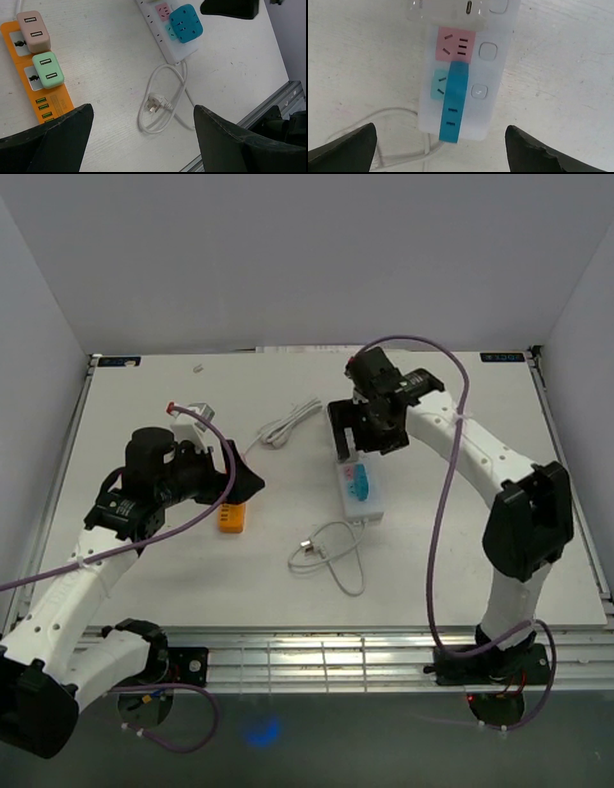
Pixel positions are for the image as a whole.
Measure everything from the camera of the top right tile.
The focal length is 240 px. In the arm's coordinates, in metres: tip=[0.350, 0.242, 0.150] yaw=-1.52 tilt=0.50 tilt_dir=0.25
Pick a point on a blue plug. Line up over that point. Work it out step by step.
Blue plug: pixel (453, 100)
Spot straight below the gripper: (448, 102)
Gap right in the image ≈ 0.004 m
Gap up in the image ≈ 0.003 m
Image right, in the arm's axes = (cos(yaw), sin(yaw)) = (cos(-1.52), sin(-1.52)) = (0.051, -0.999)
Image up, in the arm's axes = (-sin(yaw), cos(yaw)) = (0.999, 0.051)
Move = gap right × image right + gap up × image up = 0.004 × (0.051, -0.999) + 0.003 × (0.999, 0.051) = (0.003, -0.004) m
Target = tip + move = (0.350, 0.242) + (0.003, -0.004) = (0.353, 0.238) m
Distance to move = √(0.003² + (-0.004)²) = 0.005 m
Lined up already (within 0.02 m)? 0.005 < 0.02, so yes
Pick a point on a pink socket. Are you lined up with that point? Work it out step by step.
Pink socket: pixel (453, 45)
Spot straight below the gripper: (448, 102)
Gap right in the image ≈ -0.001 m
Gap up in the image ≈ 0.035 m
Image right, in the arm's axes = (cos(yaw), sin(yaw)) = (cos(-1.52), sin(-1.52)) = (0.051, -0.999)
Image up, in the arm's axes = (-sin(yaw), cos(yaw)) = (0.999, 0.051)
Move = gap right × image right + gap up × image up = -0.001 × (0.051, -0.999) + 0.035 × (0.999, 0.051) = (0.035, 0.003) m
Target = tip + move = (0.350, 0.242) + (0.035, 0.003) = (0.385, 0.245) m
Distance to move = √(0.035² + 0.003²) = 0.035 m
Lined up (within 0.02 m)? 0.035 ≥ 0.02, so no
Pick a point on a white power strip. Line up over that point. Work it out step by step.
White power strip: pixel (502, 26)
Spot straight below the gripper: (448, 102)
Gap right in the image ≈ 0.043 m
Gap up in the image ≈ 0.054 m
Image right, in the arm's axes = (cos(yaw), sin(yaw)) = (cos(-1.52), sin(-1.52)) = (0.051, -0.999)
Image up, in the arm's axes = (-sin(yaw), cos(yaw)) = (0.999, 0.051)
Move = gap right × image right + gap up × image up = 0.043 × (0.051, -0.999) + 0.054 × (0.999, 0.051) = (0.056, -0.040) m
Target = tip + move = (0.350, 0.242) + (0.056, -0.040) = (0.406, 0.202) m
Distance to move = √(0.056² + (-0.040)²) = 0.069 m
Lined up already (within 0.02 m)? 0.069 ≥ 0.02, so no
